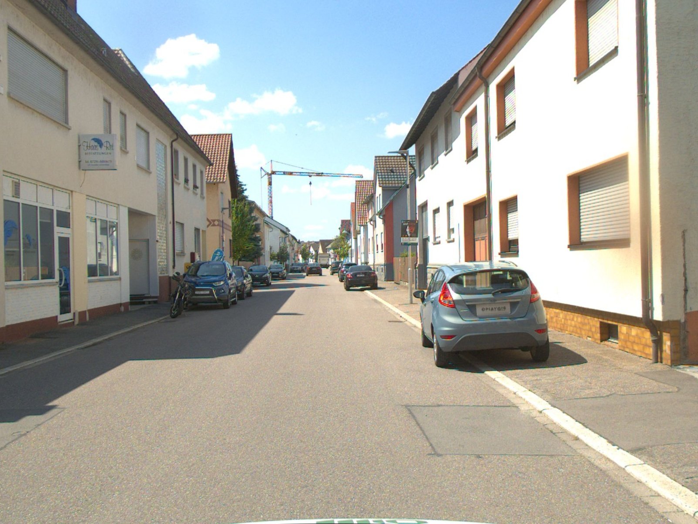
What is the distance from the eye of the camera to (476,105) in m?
20.8

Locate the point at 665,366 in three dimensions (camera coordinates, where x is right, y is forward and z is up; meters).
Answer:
(4.18, 9.40, -1.32)

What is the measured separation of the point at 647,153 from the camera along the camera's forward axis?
9625 mm

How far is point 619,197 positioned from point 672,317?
2.53 meters

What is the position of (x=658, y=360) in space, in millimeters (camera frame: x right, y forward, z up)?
(4191, 9651, -1276)

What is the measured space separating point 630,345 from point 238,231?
50988 millimetres

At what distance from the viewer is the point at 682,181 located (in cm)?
939

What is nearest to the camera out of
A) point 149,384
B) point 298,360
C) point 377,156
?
point 149,384

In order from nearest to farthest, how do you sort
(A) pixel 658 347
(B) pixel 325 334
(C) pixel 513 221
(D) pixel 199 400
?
(D) pixel 199 400 → (A) pixel 658 347 → (B) pixel 325 334 → (C) pixel 513 221

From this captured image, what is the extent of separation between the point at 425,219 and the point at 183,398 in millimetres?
27038

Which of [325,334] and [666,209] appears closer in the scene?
[666,209]

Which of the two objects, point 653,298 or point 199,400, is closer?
point 199,400

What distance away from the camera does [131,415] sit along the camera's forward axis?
7.21 metres

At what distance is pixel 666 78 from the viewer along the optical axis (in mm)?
9368

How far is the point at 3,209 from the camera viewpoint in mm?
14004

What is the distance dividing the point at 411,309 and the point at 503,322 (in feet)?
39.6

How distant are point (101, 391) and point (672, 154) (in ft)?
25.8

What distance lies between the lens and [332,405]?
24.9 ft

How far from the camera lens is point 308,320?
748 inches

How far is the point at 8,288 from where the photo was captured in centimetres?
1416

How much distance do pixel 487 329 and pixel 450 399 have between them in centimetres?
220

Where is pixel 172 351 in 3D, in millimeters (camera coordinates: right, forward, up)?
(-3191, 12716, -1538)
